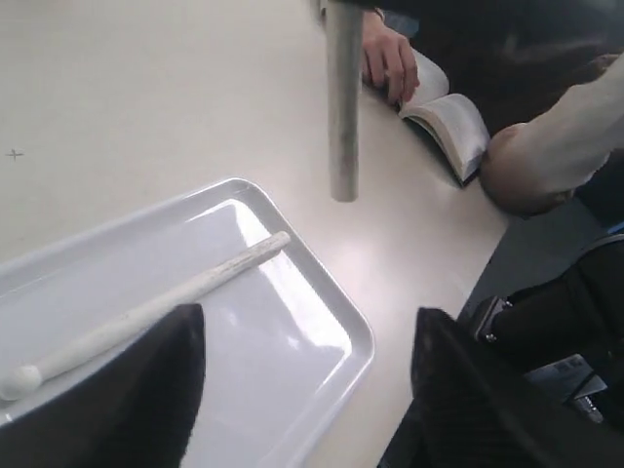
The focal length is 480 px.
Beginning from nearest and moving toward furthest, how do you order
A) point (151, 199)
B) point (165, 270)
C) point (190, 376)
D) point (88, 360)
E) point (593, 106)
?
1. point (190, 376)
2. point (88, 360)
3. point (165, 270)
4. point (151, 199)
5. point (593, 106)

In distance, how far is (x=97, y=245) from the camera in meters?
0.311

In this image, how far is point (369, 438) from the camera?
0.352 metres

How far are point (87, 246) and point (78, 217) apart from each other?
0.022 meters

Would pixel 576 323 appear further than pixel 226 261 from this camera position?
Yes

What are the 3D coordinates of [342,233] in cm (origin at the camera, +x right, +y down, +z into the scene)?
(3.2, 2.1, 47.3)

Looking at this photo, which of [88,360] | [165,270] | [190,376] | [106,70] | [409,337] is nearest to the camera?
[190,376]

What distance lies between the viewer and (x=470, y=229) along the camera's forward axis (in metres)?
0.643

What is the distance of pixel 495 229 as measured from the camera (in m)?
0.688

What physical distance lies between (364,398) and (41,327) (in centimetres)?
23.1

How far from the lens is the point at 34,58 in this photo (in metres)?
0.369

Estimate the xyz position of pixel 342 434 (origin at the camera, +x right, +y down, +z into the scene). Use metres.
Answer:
(0.023, 0.157, 0.341)

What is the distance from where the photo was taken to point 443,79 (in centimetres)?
85.2

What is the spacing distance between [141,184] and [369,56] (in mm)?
457

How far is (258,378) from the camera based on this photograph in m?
0.325

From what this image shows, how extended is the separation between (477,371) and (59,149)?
331mm

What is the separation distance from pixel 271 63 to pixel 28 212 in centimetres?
35.4

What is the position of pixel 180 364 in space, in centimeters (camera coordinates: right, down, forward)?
(-2.6, 3.1, 9.8)

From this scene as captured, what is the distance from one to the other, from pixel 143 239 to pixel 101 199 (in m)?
0.040

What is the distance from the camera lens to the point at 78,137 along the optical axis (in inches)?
13.82

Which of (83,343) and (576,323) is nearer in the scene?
(83,343)

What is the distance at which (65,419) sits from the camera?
68 millimetres

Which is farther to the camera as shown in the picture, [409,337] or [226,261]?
[409,337]
